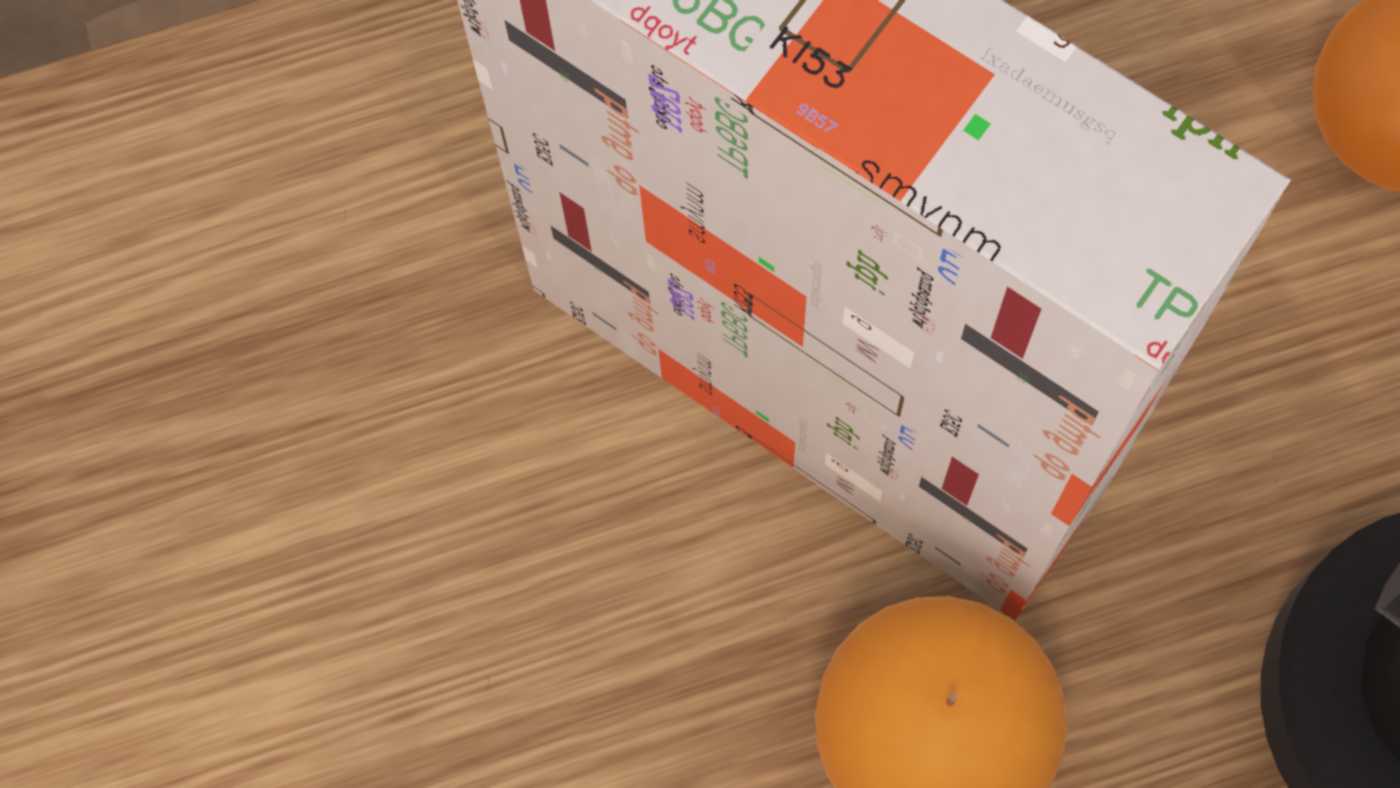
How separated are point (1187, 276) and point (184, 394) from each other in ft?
1.355

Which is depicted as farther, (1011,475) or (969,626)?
(969,626)

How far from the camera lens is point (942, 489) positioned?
685 mm

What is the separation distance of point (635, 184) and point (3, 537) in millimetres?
294

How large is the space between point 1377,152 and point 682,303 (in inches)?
9.99

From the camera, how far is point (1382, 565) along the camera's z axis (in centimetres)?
73.0

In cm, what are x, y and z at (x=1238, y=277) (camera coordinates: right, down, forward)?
(19.3, -4.2, 79.8)

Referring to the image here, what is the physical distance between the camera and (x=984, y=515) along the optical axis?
0.679m

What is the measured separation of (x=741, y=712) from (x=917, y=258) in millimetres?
265

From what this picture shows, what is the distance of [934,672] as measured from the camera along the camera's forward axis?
26.94 inches

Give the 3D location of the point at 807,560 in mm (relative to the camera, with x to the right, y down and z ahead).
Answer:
(37, 58, 770)

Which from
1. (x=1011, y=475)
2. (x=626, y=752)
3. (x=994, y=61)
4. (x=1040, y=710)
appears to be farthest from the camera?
(x=626, y=752)

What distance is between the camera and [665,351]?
2.481 feet

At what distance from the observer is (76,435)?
0.789 meters

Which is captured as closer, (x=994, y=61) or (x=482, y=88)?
(x=994, y=61)

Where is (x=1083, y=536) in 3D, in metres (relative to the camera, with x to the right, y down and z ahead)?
(0.133, 0.049, 0.771)

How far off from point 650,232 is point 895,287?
4.49 inches

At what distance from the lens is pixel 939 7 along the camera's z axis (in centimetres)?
52.4

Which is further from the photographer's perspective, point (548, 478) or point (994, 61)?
point (548, 478)

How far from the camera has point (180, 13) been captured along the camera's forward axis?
4.970 ft

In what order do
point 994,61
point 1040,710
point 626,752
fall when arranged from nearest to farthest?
point 994,61 < point 1040,710 < point 626,752

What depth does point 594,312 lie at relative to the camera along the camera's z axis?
773 millimetres

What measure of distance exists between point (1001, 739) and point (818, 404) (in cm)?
11.7
